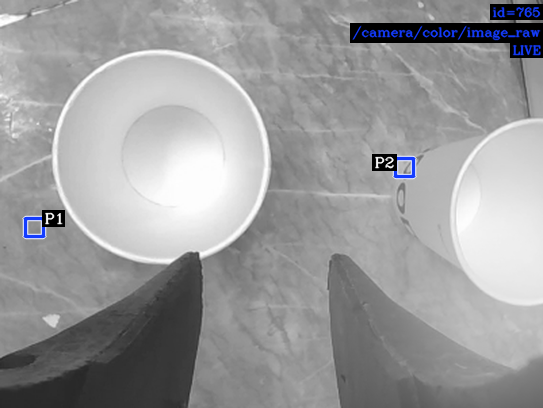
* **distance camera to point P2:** 13.4 inches
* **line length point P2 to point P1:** 9.1 inches
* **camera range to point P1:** 12.6 inches
